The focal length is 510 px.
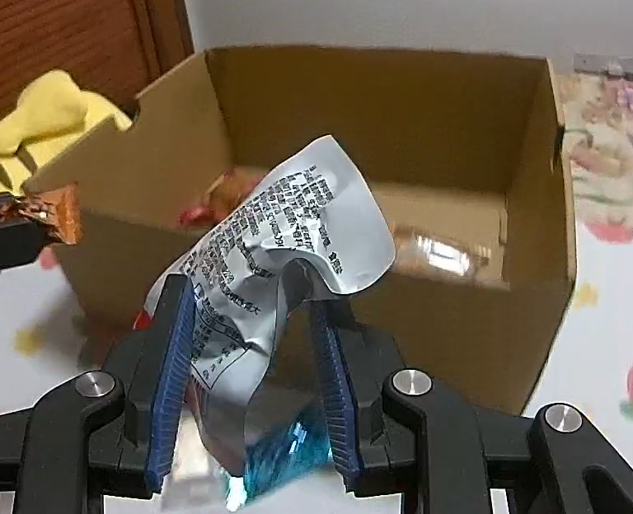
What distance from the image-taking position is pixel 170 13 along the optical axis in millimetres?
2115

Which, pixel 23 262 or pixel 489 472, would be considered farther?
pixel 23 262

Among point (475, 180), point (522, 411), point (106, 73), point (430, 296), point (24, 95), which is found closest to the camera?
point (430, 296)

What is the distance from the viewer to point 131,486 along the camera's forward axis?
70 mm

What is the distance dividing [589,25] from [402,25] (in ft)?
2.711

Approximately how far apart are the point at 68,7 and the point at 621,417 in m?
1.239

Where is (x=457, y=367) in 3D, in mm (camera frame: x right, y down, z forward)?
(68, 55, 236)

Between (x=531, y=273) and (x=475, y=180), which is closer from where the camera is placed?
(x=531, y=273)

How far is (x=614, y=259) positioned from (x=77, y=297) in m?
0.410

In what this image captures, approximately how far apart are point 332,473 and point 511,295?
143 millimetres

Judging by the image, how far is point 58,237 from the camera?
0.599 feet

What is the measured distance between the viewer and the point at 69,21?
987 millimetres

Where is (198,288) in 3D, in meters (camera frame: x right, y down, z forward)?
(-0.030, 0.009, 0.130)

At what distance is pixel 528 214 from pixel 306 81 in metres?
0.225

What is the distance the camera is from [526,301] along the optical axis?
0.191 metres

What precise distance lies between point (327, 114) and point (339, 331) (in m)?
0.364

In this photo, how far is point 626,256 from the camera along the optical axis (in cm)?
35.1

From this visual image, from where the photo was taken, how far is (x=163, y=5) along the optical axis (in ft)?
6.720

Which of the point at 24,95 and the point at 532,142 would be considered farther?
the point at 24,95

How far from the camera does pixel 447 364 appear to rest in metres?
0.236

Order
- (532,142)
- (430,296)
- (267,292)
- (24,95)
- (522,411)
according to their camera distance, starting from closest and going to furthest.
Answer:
(267,292)
(430,296)
(522,411)
(532,142)
(24,95)

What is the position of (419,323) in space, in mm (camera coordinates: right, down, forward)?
(45, 30, 221)

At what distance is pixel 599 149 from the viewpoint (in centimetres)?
99.1
